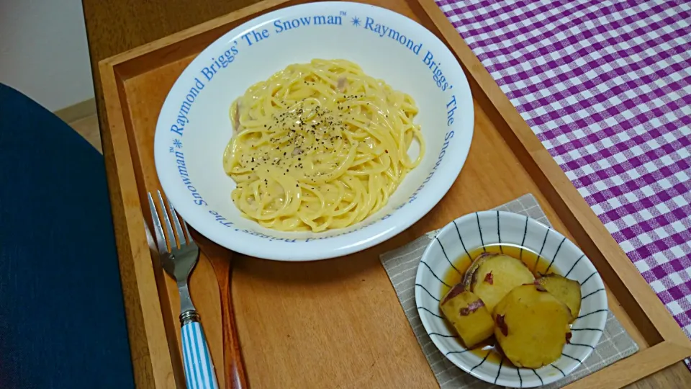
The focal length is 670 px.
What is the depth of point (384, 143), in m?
0.53
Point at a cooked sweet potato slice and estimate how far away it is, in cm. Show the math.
Location: (531, 326)
Opposite edges: (524, 285), (538, 367)
Span in the image = √((538 − 524)² + (367 − 285)²) = 83 px
Actual span ≈ 4.8 cm
Distance from the camera = focal length × actual span / span in the image = 670 × 4.8 / 83 = 38.7 cm
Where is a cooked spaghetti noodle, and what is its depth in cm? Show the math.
Location: (319, 146)
Opposite edges: (232, 176), (416, 113)
Span in the image = √((416 − 232)² + (176 − 113)²) = 194 px
Actual span ≈ 15.3 cm
Distance from the camera = focal length × actual span / span in the image = 670 × 15.3 / 194 = 52.8 cm
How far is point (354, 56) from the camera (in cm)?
57.6
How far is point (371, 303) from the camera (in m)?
0.46
